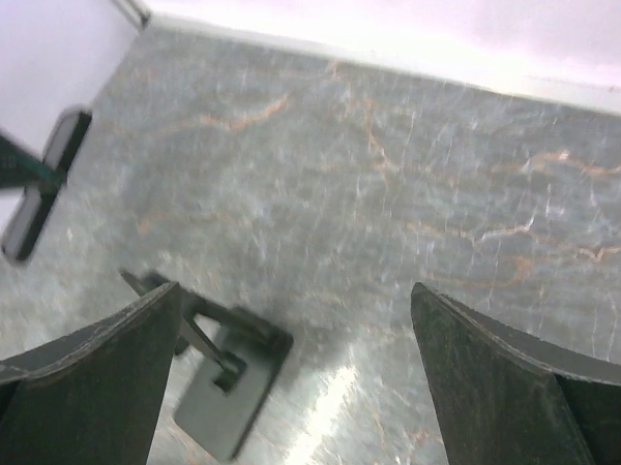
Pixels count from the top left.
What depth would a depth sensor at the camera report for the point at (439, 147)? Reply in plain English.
0.355 metres.

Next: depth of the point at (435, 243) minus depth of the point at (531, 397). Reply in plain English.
Around 0.251 metres, I think.

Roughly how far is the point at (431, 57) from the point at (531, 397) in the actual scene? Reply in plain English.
Just about 0.388 metres.

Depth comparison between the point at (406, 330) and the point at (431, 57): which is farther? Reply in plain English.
My answer is the point at (431, 57).

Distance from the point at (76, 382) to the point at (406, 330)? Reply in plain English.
About 0.263 metres apart.

